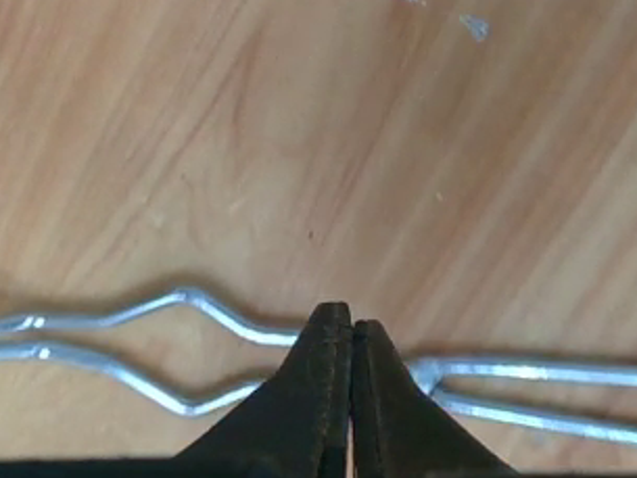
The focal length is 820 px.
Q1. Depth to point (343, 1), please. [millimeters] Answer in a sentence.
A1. In this image, the depth of point (343, 1) is roughly 181 millimeters.

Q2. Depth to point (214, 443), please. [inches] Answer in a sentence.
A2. The camera sees point (214, 443) at a depth of 3.4 inches.

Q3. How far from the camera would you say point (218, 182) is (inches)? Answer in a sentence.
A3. The z-distance from the camera to point (218, 182) is 7.8 inches.

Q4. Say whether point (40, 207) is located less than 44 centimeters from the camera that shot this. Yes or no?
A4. Yes

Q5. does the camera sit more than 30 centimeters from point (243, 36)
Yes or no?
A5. No

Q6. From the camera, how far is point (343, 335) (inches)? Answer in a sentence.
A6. The distance from the camera to point (343, 335) is 5.1 inches.

